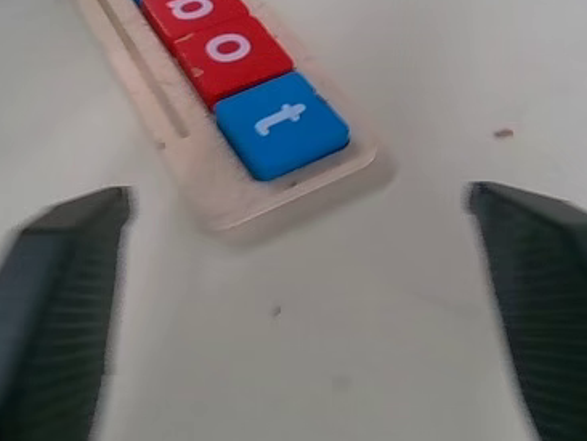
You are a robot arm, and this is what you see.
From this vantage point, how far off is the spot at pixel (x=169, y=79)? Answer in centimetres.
20.2

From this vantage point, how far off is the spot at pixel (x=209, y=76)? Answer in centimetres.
19.3

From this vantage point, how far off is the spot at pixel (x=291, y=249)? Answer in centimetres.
16.9

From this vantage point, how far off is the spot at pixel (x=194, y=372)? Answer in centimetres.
15.0

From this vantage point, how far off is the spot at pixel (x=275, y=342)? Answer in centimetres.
15.5

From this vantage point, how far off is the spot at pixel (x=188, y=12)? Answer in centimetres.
21.1

